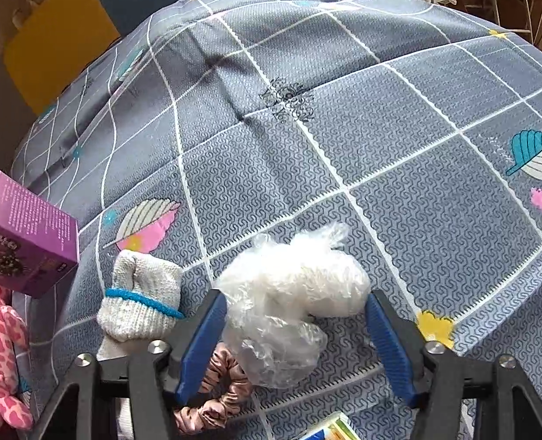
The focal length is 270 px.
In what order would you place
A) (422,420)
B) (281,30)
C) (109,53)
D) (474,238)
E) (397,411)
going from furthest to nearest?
(109,53) → (281,30) → (474,238) → (397,411) → (422,420)

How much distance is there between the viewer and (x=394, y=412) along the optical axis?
0.099 metres

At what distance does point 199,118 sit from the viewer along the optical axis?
0.247 m

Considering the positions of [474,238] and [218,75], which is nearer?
[474,238]

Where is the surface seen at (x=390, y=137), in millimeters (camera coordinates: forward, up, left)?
(173, 60, -85)

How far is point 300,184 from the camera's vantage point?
17.6 cm

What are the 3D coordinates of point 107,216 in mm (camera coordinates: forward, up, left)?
(232, 4, 165)

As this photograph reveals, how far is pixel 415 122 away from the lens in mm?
171

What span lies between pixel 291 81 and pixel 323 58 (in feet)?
0.146

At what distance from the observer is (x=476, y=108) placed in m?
0.159

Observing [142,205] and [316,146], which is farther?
[142,205]

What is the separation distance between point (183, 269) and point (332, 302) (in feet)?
0.370

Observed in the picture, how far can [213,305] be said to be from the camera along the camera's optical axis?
10.3 cm

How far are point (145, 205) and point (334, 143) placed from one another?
16.4 cm

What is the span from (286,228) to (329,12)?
0.849 feet

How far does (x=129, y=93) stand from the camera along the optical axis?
1.040ft

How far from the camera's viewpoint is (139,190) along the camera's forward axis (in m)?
0.228

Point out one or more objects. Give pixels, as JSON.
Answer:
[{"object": "crumpled clear plastic bag", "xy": [296, 288]}]
